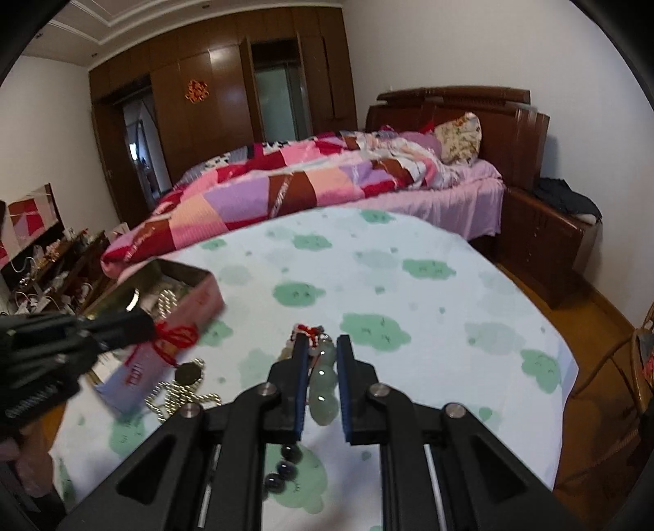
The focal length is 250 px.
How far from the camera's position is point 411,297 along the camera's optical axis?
263 millimetres

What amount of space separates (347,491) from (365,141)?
5.440 ft

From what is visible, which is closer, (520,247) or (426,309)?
(426,309)

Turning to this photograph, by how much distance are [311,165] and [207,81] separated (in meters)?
2.580

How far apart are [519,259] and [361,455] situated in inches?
54.72

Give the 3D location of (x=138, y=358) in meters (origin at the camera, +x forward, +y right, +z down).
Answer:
(0.186, -0.174, 0.077)

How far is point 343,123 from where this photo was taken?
2.948 metres

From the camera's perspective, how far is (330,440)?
0.510 feet

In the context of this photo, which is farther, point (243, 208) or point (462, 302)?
point (243, 208)

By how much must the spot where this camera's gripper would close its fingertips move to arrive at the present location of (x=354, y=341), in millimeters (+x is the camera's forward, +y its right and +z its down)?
(101, 32, 22)

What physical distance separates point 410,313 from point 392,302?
25mm

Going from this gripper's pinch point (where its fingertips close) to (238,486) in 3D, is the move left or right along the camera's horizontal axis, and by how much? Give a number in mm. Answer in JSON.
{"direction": "left", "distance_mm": 20}

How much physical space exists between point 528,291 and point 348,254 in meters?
1.247

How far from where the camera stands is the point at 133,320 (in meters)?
0.116

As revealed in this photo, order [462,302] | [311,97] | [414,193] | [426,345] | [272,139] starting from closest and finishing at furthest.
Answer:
[426,345] < [462,302] < [414,193] < [311,97] < [272,139]

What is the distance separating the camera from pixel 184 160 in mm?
2623

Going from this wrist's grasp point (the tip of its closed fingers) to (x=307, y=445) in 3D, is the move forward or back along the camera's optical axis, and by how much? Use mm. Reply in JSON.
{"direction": "forward", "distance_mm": 25}

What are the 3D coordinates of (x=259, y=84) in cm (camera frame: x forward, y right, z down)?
(289.1, -90.7, -296.9)

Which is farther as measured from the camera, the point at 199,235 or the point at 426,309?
the point at 199,235

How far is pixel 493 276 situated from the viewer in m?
0.259

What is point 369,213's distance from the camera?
43.5cm

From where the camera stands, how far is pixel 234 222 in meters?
0.840

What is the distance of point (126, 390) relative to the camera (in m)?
0.169

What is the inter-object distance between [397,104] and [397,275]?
2.391m

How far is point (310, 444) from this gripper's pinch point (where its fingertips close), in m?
0.089

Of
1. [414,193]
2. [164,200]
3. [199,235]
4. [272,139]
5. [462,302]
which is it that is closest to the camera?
[462,302]

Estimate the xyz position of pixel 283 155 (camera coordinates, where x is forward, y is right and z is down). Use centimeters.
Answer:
(111.0, -17.4, -60.0)
